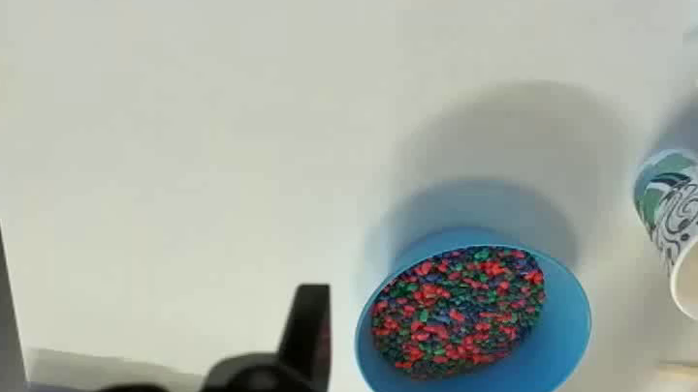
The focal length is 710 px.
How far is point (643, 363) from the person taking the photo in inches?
24.25

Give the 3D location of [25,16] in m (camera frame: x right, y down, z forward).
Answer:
(-0.198, -0.110, 0.456)

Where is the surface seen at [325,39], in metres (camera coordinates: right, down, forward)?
(-0.015, -0.101, 0.465)

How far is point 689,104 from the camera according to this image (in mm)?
494

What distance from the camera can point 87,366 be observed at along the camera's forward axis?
59.9 cm

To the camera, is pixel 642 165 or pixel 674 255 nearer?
pixel 674 255

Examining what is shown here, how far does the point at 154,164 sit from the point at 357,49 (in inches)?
6.42

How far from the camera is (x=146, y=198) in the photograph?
520mm

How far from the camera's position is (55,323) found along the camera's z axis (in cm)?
57.5

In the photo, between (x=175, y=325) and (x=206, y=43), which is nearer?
(x=206, y=43)

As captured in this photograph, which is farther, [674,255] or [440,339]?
[440,339]

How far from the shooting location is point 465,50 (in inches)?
18.55

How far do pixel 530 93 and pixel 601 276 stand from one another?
17.7 cm

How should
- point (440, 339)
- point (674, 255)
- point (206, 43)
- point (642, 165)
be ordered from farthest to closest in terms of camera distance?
point (440, 339) → point (642, 165) → point (206, 43) → point (674, 255)

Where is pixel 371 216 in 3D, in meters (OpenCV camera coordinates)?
(0.017, 0.015, 0.532)

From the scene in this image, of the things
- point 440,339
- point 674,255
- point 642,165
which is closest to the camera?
point 674,255

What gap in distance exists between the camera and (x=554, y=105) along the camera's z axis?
19.39 inches

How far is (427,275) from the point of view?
524mm

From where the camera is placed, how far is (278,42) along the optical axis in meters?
0.465

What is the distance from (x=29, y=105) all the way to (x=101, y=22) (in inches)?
3.10

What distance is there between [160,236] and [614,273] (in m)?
0.358

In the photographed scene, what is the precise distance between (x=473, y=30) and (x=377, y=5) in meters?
0.065

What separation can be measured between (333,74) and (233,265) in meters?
0.173
